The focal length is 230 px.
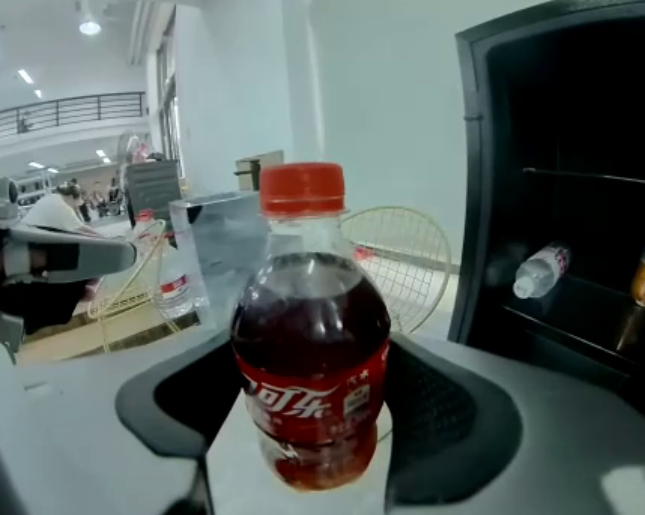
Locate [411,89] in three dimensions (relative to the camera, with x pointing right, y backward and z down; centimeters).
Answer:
(37.1, -73.3, -67.0)

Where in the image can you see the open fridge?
[618, 221]

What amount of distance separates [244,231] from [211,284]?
0.281 meters

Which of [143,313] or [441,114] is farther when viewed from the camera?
[143,313]

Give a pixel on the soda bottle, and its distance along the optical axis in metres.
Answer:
(310,371), 0.081 metres

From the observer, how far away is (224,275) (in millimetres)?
985

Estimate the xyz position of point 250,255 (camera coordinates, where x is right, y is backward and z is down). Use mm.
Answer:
(-345, -1057, -3)

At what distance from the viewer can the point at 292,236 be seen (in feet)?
0.287

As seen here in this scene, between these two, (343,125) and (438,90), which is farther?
(343,125)

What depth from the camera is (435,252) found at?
3.081 feet

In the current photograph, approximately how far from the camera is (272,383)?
3.29 inches

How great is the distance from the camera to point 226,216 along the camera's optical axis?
0.925 m

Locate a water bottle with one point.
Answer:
(542,269)

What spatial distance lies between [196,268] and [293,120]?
0.827 metres

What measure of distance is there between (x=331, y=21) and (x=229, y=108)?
0.892 meters

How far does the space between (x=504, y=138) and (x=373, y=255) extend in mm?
957

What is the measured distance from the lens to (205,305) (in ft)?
3.204

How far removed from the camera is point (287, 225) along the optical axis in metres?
0.087

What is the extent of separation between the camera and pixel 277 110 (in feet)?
3.298

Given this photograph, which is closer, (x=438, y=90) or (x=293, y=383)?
(x=293, y=383)
